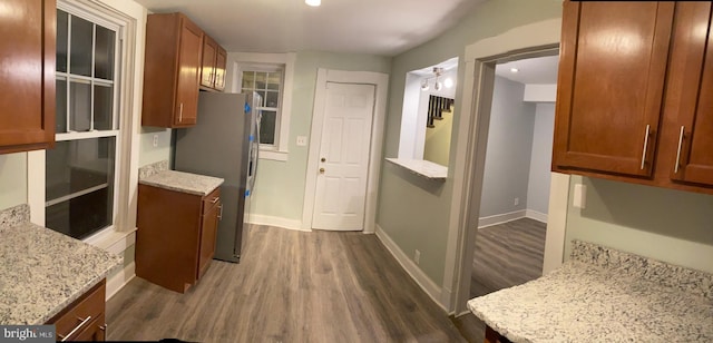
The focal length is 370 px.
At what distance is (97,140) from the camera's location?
2449 mm

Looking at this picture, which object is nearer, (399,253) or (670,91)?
(670,91)

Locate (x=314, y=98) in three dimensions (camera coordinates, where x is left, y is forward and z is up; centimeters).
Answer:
(48, 425, 84)

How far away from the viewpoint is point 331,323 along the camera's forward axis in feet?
7.91

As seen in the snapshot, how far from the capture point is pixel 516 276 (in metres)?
3.46

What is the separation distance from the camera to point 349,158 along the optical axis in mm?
4391

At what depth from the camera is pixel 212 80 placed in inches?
137

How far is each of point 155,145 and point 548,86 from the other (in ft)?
15.9

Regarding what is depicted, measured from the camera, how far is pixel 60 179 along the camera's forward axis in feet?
7.05

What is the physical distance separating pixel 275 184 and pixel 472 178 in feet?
8.48

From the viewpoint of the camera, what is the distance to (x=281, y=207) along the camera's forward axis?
14.6ft

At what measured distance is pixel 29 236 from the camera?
1.54 metres

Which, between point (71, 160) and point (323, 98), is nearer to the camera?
point (71, 160)

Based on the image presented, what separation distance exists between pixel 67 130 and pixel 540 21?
268cm

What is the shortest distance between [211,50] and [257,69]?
1073 millimetres

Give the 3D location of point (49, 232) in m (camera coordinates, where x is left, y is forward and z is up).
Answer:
(1.34, 1.60, -0.26)

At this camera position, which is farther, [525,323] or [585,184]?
[585,184]

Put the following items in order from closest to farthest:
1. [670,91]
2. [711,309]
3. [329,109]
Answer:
1. [670,91]
2. [711,309]
3. [329,109]

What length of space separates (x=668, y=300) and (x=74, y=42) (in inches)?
122

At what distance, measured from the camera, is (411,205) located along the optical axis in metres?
3.44

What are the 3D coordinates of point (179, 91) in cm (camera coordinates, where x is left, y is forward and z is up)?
(129, 269, 58)

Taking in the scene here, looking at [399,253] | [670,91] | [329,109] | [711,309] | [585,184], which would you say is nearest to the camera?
[670,91]

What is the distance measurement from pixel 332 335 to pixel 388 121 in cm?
265
